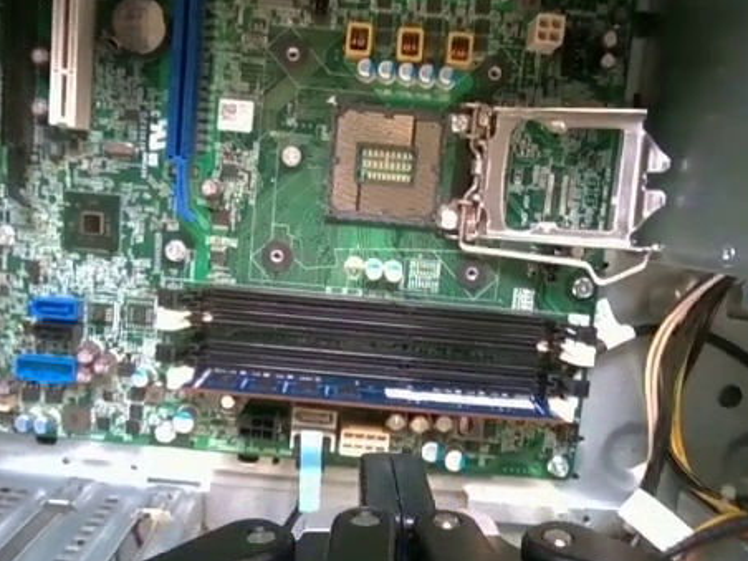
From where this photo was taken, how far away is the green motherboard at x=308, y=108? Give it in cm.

Close to 24.5 cm.

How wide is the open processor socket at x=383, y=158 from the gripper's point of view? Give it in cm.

Something like 4.0 cm.

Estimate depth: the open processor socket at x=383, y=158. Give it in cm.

The camera is 24.6 cm from the open processor socket at x=383, y=158.

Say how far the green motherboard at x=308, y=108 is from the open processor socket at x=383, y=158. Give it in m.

Estimated: 0.033 m.

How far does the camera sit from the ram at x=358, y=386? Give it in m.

Somewhere near 0.244 m.

